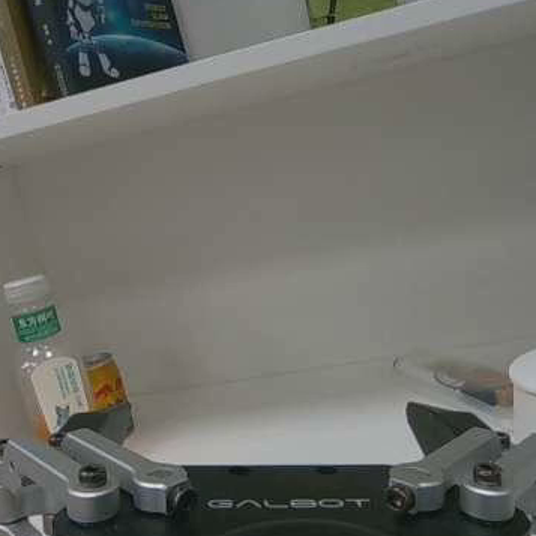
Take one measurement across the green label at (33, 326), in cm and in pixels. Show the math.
Physical size ≈ 3.9 cm
Opposite edges: (15, 332), (58, 319)
Size in the image = √((58 - 15)² + (332 - 319)²) = 45 px
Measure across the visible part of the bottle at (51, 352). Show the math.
Physical size ≈ 4.6 cm
Opposite edges: (20, 363), (70, 346)
Size in the image = √((70 - 20)² + (363 - 346)²) = 53 px
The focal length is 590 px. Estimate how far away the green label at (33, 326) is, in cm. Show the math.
Depth = focal length · physical size / size in the image = 590 · 3.9 / 45 = 51.1 cm
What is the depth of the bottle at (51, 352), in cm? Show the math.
Depth = focal length · physical size / size in the image = 590 · 4.6 / 53 = 51.2 cm
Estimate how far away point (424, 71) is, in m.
0.621
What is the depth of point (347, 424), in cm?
56.0
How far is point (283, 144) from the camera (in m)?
0.664
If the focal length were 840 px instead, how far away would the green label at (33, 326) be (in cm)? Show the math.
Depth = focal length · physical size / size in the image = 840 · 3.9 / 45 = 72.8 cm
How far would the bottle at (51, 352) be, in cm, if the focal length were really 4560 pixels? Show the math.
Depth = focal length · physical size / size in the image = 4560 · 4.6 / 53 = 395.8 cm
